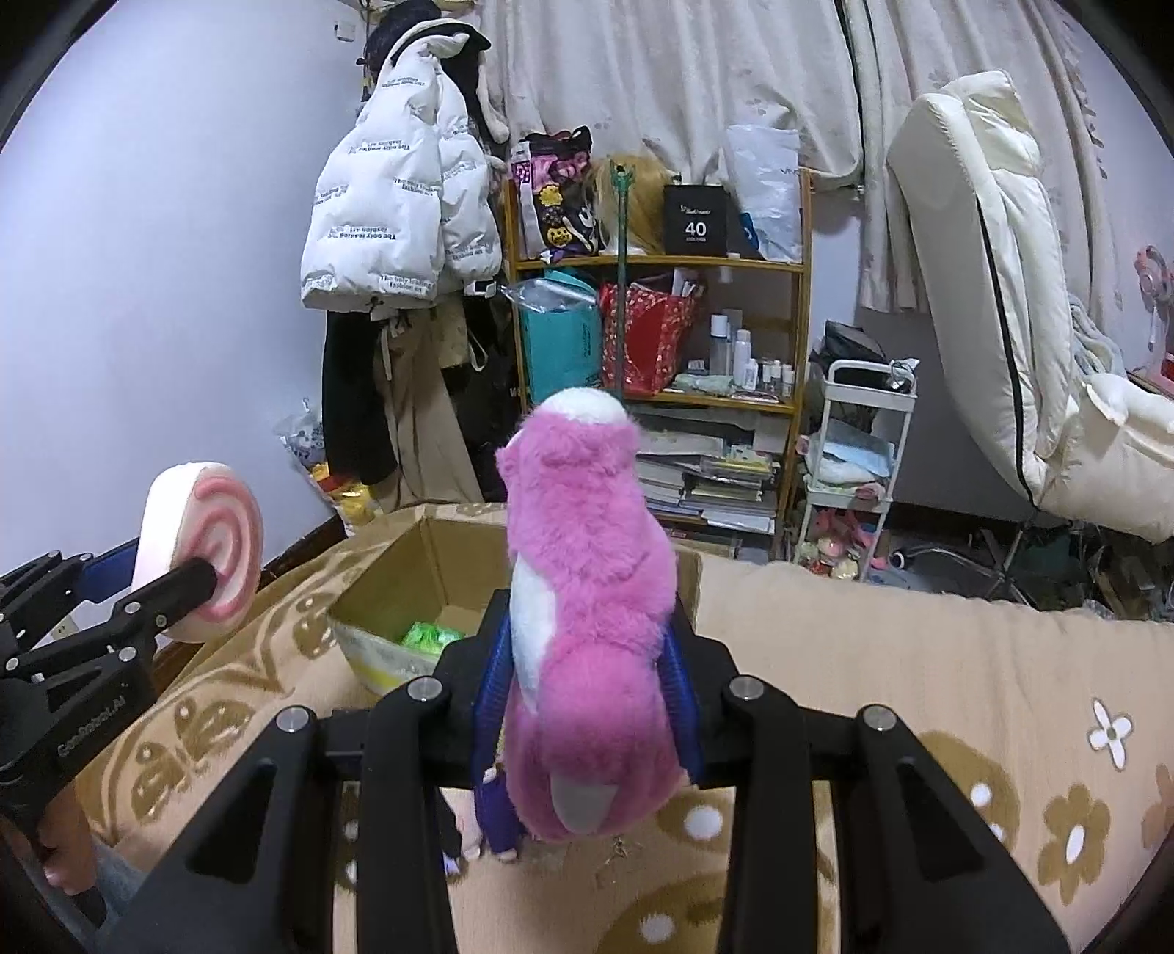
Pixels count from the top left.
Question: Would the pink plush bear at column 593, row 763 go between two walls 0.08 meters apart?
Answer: Yes.

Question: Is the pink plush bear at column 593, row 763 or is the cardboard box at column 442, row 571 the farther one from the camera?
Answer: The cardboard box.

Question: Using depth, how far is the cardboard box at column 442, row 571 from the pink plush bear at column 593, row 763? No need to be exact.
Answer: 14 inches.

